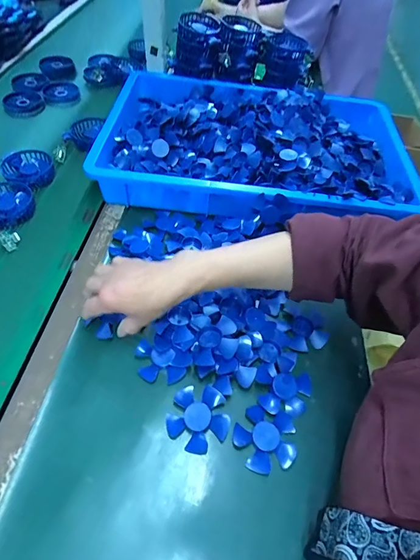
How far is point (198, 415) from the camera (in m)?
0.399
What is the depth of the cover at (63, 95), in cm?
87.7
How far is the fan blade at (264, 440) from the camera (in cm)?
39.6
